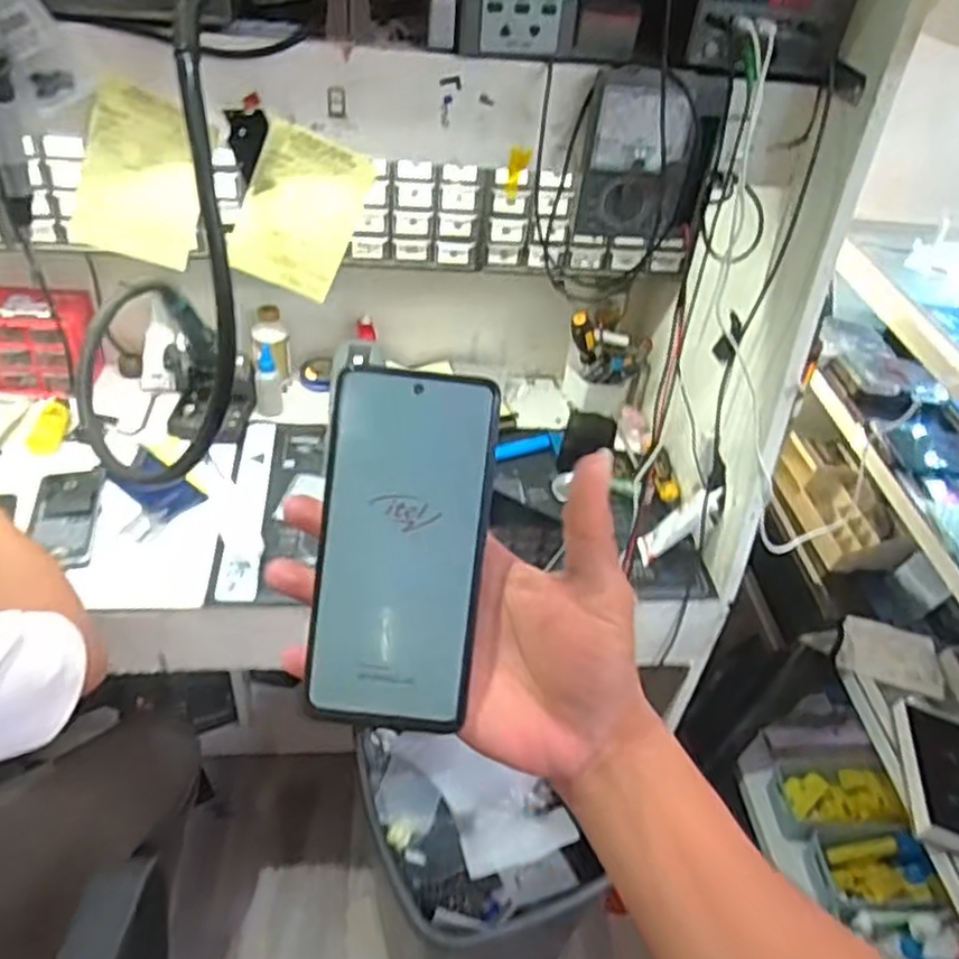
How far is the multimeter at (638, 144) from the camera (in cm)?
73.8
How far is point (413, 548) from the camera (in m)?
0.353
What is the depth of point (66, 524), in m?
0.932
